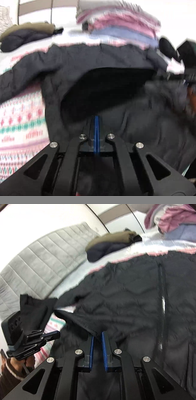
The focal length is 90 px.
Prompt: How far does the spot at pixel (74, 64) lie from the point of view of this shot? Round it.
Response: 25 cm.

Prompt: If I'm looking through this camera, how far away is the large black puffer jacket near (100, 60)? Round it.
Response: 30 cm.

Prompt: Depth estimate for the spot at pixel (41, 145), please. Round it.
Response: 13 cm.

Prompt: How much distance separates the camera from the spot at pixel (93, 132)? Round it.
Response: 9 cm.

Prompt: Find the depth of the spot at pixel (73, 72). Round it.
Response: 23 cm.

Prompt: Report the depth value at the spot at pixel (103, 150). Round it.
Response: 7 cm.

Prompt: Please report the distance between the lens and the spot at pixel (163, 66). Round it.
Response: 39 cm.

